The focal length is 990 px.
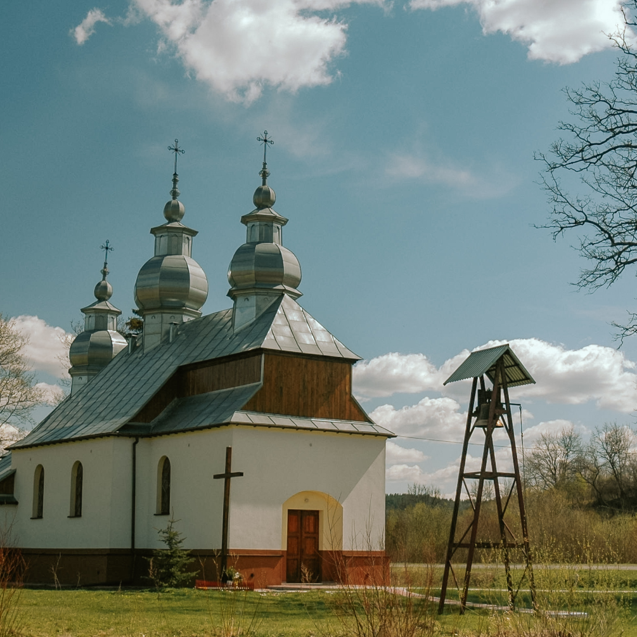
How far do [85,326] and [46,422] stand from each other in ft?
22.0

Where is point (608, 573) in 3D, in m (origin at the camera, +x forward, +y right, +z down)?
(10.55, 3.18, 2.81)

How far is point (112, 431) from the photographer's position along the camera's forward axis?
2389 cm

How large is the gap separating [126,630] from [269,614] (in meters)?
2.50

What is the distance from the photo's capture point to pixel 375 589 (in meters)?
10.1

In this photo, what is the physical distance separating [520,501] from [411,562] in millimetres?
1700

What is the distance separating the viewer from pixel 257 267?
80.0 ft

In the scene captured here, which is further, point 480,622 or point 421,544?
point 421,544

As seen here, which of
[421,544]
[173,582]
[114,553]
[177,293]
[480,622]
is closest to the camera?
[480,622]

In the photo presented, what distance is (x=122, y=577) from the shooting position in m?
23.5

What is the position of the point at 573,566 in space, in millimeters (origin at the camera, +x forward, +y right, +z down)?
(10464, 2764, 2704)

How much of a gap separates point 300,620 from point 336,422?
32.1 ft

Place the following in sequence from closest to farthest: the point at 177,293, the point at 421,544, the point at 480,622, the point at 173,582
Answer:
the point at 480,622, the point at 421,544, the point at 173,582, the point at 177,293

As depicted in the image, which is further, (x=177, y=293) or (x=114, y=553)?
(x=177, y=293)

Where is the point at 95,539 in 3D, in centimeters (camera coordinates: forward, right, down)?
(2405, -527, 527)

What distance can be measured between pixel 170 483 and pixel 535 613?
1413 centimetres

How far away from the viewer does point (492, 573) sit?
1479 centimetres

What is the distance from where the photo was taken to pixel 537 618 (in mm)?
10267

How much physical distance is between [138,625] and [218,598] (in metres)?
4.67

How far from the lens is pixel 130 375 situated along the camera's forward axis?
27.1 m

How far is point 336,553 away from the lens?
20.5m

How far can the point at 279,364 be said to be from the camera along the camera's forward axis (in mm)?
22155

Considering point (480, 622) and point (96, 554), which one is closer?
point (480, 622)
